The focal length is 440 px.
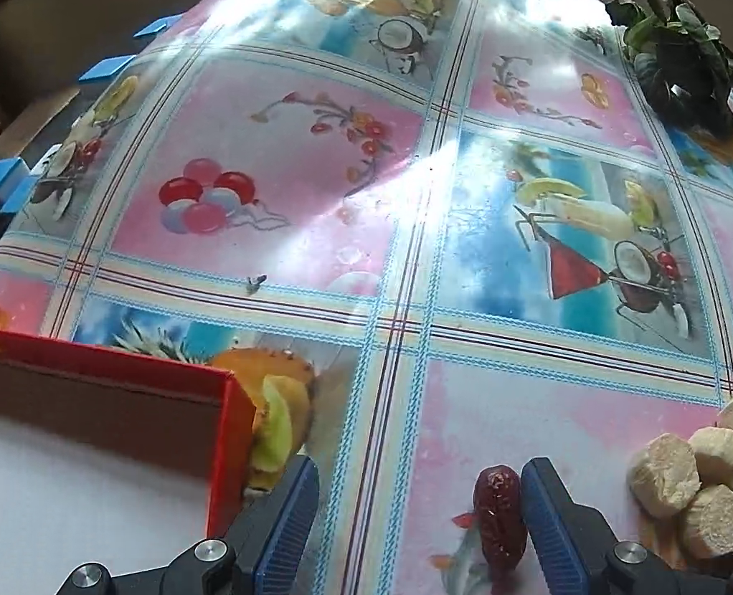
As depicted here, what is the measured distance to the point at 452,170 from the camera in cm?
21.3

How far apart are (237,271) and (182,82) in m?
0.12

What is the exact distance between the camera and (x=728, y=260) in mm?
182

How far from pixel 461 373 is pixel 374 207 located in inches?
3.48

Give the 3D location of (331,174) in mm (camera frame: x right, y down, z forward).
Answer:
(-17, -60, 208)

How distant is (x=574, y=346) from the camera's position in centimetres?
15.5

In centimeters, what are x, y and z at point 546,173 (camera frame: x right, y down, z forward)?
(9.2, -6.8, 21.3)

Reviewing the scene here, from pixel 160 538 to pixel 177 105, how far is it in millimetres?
201

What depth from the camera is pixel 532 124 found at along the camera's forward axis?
0.24 metres

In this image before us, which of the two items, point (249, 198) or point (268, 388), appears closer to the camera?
point (268, 388)

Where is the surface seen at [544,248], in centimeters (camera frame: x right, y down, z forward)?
(7.7, -2.3, 18.3)

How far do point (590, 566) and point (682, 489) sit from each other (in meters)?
0.08

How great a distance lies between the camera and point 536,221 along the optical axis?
0.631 ft

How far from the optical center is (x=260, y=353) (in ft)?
0.52

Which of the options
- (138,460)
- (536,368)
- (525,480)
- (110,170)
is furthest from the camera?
(110,170)

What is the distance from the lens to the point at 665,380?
14.5 centimetres

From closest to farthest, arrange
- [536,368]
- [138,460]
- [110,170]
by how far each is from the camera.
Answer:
[138,460] < [536,368] < [110,170]

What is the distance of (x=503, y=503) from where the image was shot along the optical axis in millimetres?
110

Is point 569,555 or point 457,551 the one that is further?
point 457,551

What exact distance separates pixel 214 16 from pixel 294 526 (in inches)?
11.64

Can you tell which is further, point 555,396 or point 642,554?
point 555,396

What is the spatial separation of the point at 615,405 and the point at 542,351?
0.04 metres

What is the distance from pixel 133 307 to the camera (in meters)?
0.17
